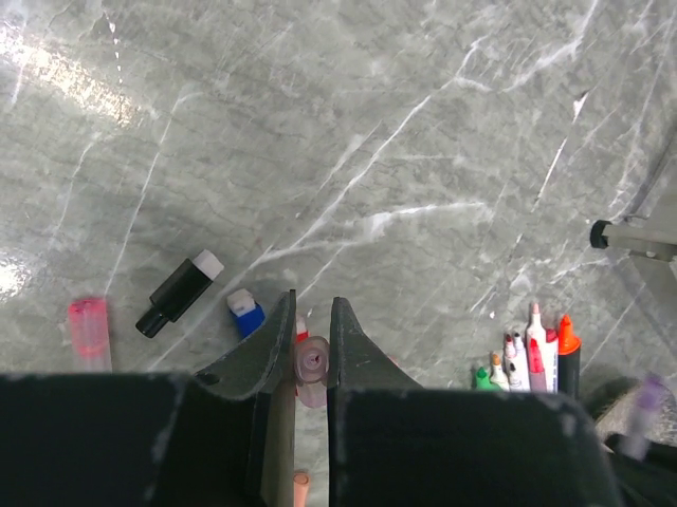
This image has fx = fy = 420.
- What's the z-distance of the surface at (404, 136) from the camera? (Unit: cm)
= 22.0
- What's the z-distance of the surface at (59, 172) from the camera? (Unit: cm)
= 14.6
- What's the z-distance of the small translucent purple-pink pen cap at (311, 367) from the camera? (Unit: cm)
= 12.1
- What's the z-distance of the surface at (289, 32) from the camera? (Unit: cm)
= 17.8
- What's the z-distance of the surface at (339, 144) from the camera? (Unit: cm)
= 20.1
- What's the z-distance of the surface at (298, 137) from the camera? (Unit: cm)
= 18.9
